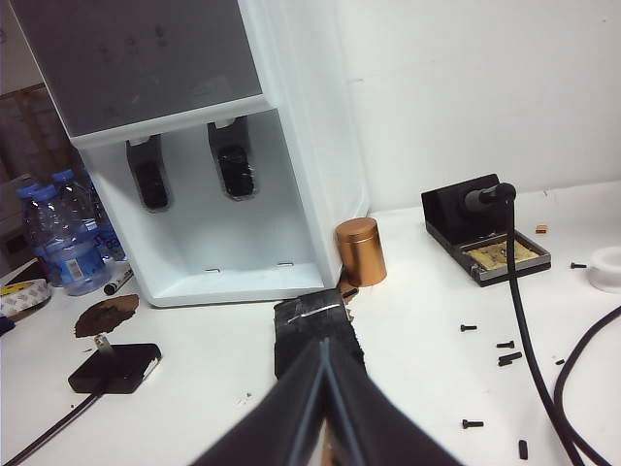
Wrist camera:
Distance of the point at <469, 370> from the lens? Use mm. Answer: 333 millimetres.
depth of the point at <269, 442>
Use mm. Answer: 68 millimetres.
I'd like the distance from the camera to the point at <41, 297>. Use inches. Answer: 25.4 inches.
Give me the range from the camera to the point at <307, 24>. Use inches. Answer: 17.9 inches.
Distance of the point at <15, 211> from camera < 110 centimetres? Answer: No.
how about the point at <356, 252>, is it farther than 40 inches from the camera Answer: No.
